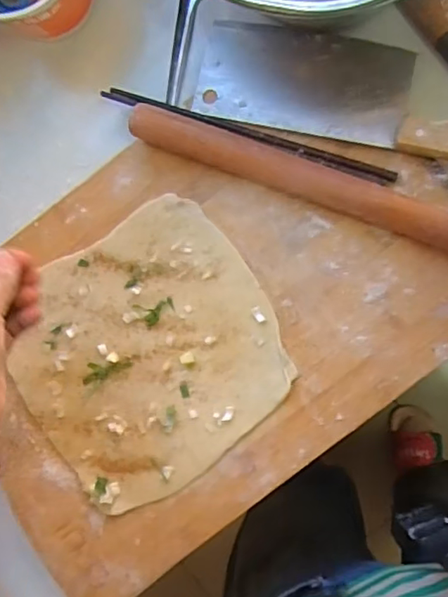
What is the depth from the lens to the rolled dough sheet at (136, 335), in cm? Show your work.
Edges: (36, 423), (255, 277)
Physical size across the line of sight ~ 21.2 cm
Size in the image = sqrt((255 - 36)**2 + (423 - 277)**2) = 263 px
Focal length ~ 560 px
Distance from the camera = focal length * physical size / size in the image = 560 * 21.2 / 263 = 45.1 cm
